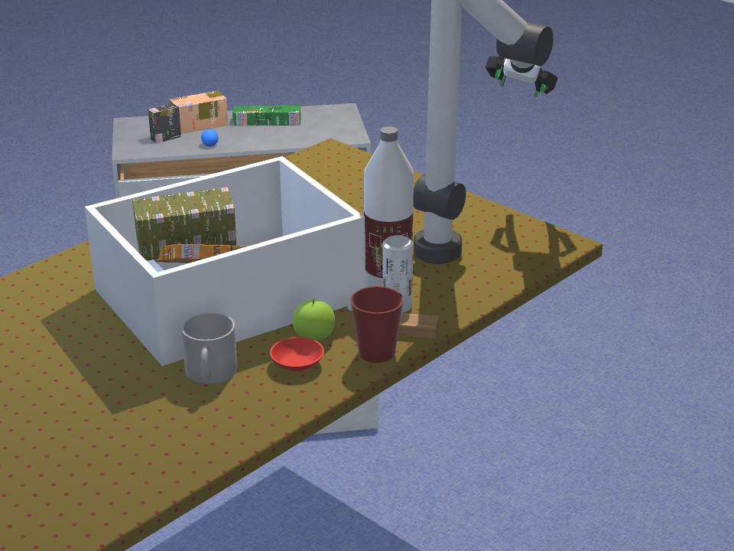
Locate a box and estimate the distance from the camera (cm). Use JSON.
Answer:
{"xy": [184, 220], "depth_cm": 225.8}

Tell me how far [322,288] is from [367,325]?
0.184 meters

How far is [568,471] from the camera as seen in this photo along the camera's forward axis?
327.4 cm

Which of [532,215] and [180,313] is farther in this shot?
[532,215]

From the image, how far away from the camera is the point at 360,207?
2.688m

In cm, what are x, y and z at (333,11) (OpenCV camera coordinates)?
(-16.3, -129.2, 639.4)

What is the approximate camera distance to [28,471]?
193.8 cm

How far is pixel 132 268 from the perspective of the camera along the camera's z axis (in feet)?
7.136

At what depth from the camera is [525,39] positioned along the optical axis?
89.99 inches

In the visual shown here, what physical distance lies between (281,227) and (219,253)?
1.128ft

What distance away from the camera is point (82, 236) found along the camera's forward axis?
437.6 cm

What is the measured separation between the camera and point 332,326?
222.8 centimetres

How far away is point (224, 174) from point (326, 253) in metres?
0.295

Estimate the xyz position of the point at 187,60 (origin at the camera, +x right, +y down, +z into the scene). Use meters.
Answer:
(-0.801, -0.962, 5.822)

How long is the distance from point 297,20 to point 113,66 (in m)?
0.995

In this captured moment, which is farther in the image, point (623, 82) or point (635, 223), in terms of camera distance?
point (623, 82)

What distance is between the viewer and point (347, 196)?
107.52 inches

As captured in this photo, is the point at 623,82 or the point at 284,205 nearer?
the point at 284,205

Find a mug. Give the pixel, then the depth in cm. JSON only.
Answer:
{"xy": [209, 347], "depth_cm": 210.0}
